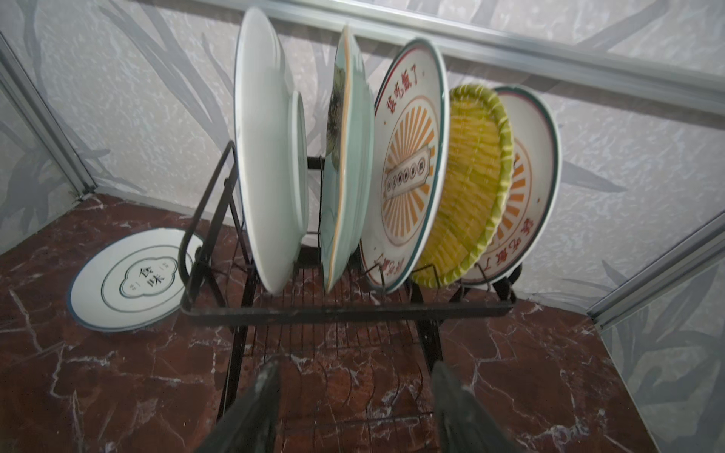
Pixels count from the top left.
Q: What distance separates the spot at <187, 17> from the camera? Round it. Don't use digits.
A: thirty-seven centimetres
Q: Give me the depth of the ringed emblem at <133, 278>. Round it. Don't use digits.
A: forty-five centimetres
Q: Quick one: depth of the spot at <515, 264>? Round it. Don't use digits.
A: twenty centimetres
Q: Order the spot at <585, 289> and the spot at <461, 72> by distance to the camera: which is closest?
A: the spot at <461, 72>
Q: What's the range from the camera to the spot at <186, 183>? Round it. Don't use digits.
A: fifty-seven centimetres
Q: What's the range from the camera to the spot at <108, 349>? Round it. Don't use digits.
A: thirty-seven centimetres
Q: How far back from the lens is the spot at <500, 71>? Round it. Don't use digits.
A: thirty-three centimetres
